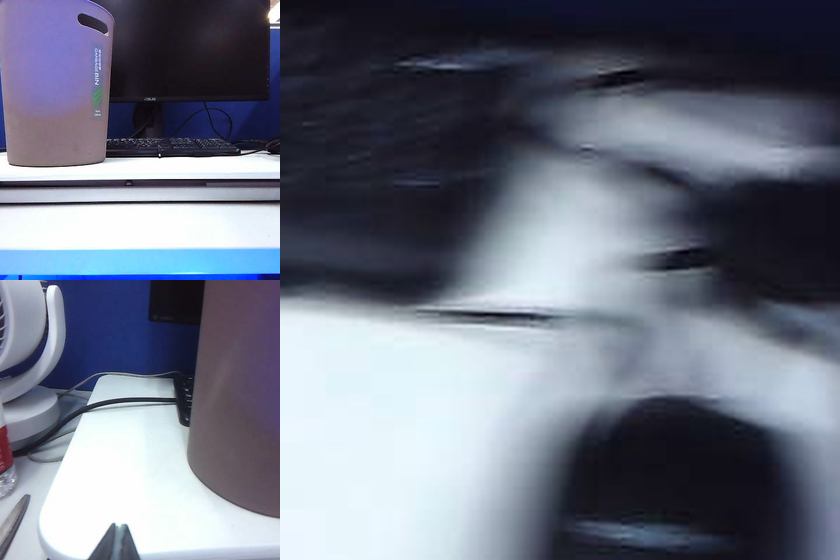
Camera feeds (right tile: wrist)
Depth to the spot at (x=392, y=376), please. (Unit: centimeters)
37.9 cm
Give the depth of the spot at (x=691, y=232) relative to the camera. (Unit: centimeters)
41.2 cm
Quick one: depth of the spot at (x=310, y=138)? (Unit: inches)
17.9 in
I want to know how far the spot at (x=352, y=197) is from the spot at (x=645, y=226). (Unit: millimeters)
106 mm
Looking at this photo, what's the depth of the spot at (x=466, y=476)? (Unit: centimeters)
34.1 cm
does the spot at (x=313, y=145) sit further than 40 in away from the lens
no
